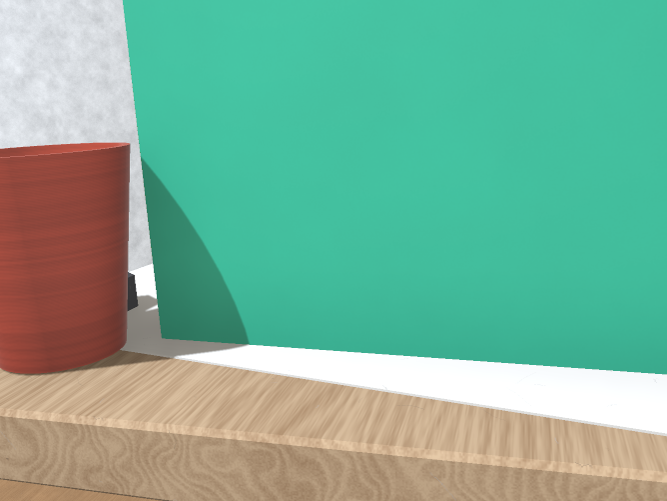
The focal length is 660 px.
Prompt: Distance of the cup at (43, 248) from the lens? Round it.
Response: The distance between the lens and the cup at (43, 248) is 25 centimeters.

Prompt: Could you figure out which of the spot at pixel (142, 374) and the spot at pixel (469, 447) is farther away?
Response: Between the spot at pixel (142, 374) and the spot at pixel (469, 447), the greater distance from the camera belongs to the spot at pixel (142, 374).

Prompt: From where this photo was taken, how far away is the spot at pixel (471, 36)? Round it.
Response: In this image, the depth of the spot at pixel (471, 36) is roughly 23 centimeters.

Prompt: which one closer to camera, the spot at pixel (555, 68) or the spot at pixel (311, 341)?
Response: Checking the spot at pixel (555, 68) against the spot at pixel (311, 341), the one with less depth is the spot at pixel (555, 68).

Prompt: What's the distance from my viewpoint to the spot at pixel (424, 200)? Round it.
Response: The camera sees the spot at pixel (424, 200) at a depth of 25 centimeters.

Prompt: What depth does the camera see the spot at pixel (626, 95) at? Round it.
Response: In this image, the depth of the spot at pixel (626, 95) is roughly 22 centimeters.

